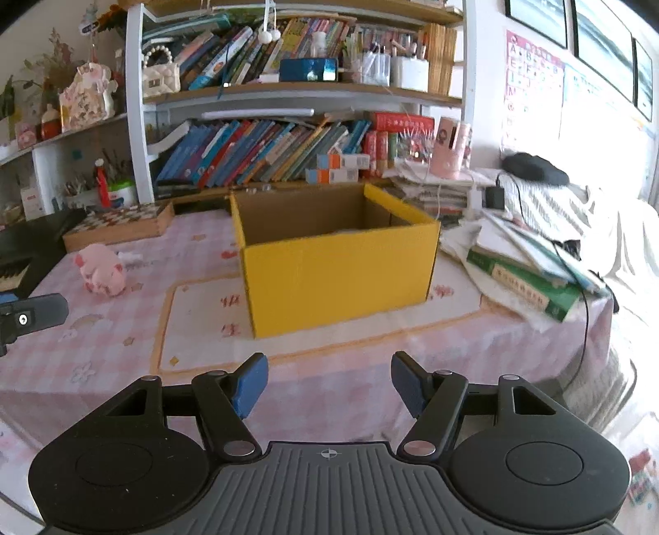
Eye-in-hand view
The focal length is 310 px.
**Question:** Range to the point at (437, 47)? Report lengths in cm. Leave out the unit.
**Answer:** 71.0

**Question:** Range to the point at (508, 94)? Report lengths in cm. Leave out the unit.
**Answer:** 106.5

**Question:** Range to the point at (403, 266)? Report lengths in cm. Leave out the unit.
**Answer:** 37.5

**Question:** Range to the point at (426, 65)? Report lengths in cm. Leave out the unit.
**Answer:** 69.1

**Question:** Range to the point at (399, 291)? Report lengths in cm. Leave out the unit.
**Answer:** 39.5

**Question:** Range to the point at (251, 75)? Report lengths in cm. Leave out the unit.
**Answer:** 68.7

